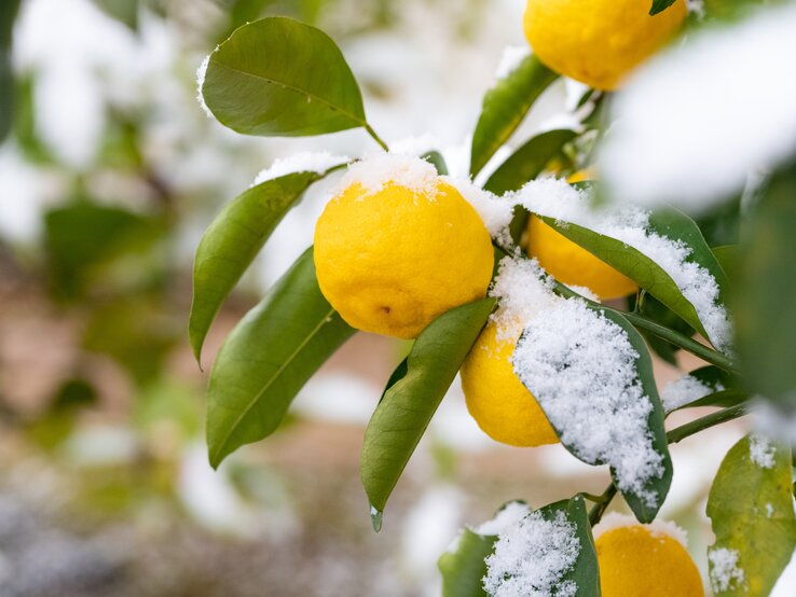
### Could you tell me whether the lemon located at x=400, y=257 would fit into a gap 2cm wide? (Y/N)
N

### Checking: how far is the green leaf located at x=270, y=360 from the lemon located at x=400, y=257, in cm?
9.5cm

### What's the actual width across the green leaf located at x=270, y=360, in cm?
3.4cm

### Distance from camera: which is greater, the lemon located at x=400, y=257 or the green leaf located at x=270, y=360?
the green leaf

